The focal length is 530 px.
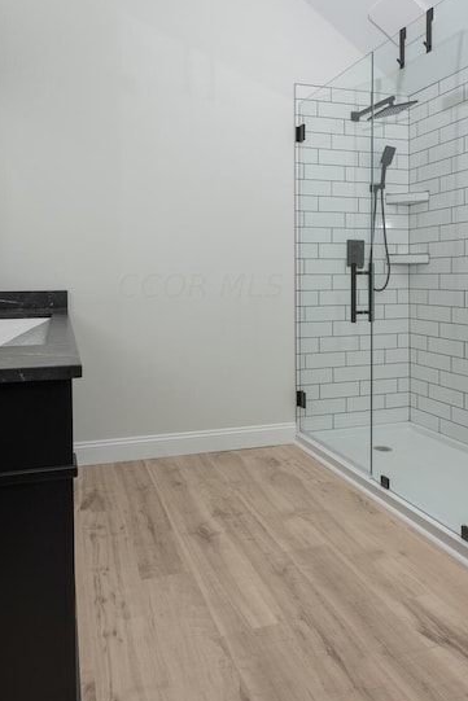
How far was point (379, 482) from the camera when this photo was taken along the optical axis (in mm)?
2597

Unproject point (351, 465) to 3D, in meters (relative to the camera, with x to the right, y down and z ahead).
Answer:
(0.59, 0.56, 2.84)

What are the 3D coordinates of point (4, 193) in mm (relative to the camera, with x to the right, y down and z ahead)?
(-1192, -819, 2587)

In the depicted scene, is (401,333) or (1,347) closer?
(1,347)

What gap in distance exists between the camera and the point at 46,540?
3.43ft

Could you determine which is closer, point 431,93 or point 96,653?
point 96,653

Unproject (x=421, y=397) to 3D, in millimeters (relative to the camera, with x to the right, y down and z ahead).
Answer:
(946, 214, 2818)

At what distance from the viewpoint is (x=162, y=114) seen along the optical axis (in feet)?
9.17

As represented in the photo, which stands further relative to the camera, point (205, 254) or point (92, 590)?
point (205, 254)

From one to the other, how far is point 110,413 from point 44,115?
1.64 metres

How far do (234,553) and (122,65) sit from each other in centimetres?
245

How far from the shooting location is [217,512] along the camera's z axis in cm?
245

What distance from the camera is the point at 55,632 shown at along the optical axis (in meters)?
1.08

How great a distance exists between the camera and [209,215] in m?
2.98

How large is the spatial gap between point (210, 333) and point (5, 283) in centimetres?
116

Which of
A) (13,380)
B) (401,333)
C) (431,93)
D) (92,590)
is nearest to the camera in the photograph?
(13,380)

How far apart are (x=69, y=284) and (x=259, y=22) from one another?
1883 millimetres

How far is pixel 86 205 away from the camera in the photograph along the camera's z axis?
8.97ft

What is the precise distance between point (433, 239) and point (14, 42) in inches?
91.7

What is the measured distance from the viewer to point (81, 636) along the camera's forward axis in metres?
1.66

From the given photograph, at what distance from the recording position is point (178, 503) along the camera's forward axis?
2.53 metres

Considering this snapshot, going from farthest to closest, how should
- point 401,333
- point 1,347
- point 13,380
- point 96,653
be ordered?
point 401,333, point 96,653, point 1,347, point 13,380

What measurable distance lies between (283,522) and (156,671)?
0.94 metres
